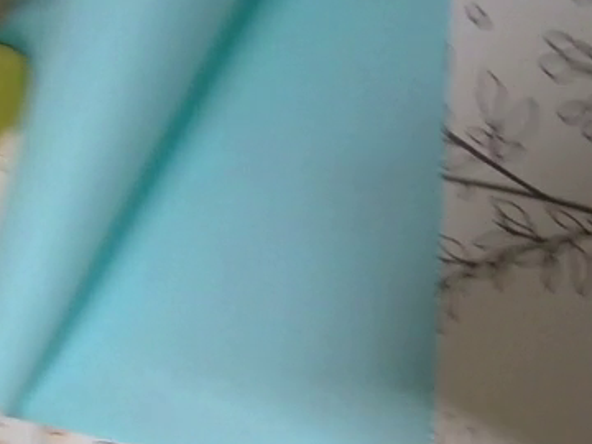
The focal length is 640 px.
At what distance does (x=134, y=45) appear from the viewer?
0.354 feet

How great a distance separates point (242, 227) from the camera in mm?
121

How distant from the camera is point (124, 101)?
0.374 ft

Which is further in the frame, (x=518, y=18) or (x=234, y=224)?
(x=234, y=224)

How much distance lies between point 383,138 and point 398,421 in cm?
4.9

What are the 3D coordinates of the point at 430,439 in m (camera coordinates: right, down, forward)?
(0.023, 0.037, 0.110)

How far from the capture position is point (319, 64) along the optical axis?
0.11 metres

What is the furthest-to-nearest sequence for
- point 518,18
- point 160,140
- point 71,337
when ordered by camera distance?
1. point 71,337
2. point 160,140
3. point 518,18

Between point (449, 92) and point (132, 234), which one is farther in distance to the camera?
point (132, 234)

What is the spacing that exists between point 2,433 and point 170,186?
0.09 m

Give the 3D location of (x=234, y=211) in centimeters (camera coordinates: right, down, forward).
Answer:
(-1.2, -0.2, 12.2)

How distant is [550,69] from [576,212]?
2.1 centimetres

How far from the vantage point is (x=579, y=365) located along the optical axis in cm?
9.7

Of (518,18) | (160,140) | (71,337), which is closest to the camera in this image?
(518,18)

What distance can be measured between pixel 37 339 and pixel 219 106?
6.9cm

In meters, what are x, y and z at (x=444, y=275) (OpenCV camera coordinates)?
(0.024, 0.009, 0.105)

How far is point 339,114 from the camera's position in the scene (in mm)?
109

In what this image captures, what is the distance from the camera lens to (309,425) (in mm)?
121

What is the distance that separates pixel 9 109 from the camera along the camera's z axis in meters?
0.13

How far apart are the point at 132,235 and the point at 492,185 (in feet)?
0.24

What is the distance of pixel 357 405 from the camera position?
11.5 centimetres
